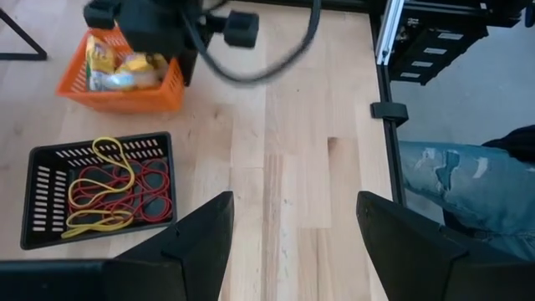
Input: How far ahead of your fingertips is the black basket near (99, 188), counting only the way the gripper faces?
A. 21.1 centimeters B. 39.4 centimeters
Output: A
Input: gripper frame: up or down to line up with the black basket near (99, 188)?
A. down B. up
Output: A
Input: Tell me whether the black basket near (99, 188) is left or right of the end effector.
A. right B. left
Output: B
